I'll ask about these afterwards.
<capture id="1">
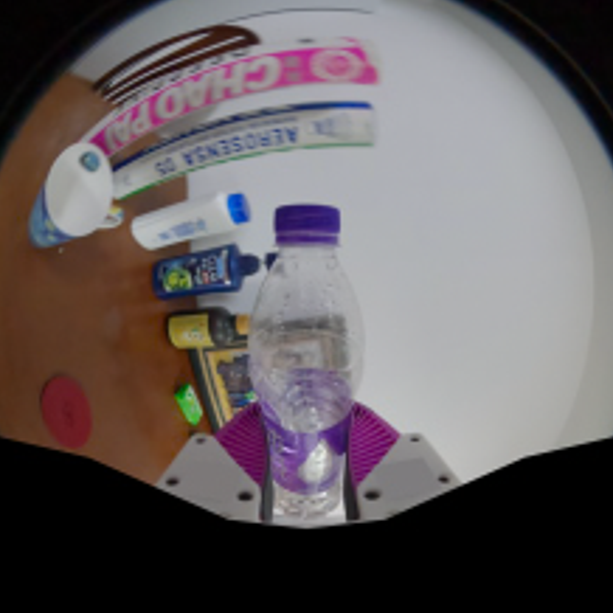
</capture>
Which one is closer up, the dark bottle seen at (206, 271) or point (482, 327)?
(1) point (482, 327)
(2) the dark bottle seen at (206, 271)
(2) the dark bottle seen at (206, 271)
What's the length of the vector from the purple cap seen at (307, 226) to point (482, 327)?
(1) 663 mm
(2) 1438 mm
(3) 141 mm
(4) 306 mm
(1) 663 mm
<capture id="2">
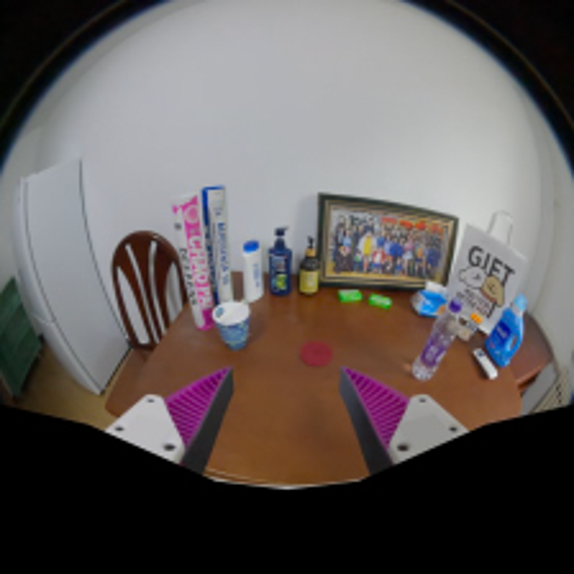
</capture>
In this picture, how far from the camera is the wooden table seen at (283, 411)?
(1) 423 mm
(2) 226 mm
(1) 423 mm
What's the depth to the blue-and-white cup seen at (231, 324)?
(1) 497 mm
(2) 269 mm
(1) 497 mm
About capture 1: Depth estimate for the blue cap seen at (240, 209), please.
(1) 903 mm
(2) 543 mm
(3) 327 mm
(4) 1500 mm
(3) 327 mm
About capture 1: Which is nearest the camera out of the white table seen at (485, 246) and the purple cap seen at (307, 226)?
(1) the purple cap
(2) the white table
(1) the purple cap
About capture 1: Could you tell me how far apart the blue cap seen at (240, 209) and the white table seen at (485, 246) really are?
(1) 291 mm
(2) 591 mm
(2) 591 mm
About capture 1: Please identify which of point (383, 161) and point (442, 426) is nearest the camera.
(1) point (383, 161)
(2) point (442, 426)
(1) point (383, 161)
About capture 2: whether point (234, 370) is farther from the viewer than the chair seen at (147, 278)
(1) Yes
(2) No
(2) No
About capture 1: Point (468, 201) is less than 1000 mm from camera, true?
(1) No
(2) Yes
(2) Yes
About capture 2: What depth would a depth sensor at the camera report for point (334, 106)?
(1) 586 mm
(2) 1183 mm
(1) 586 mm
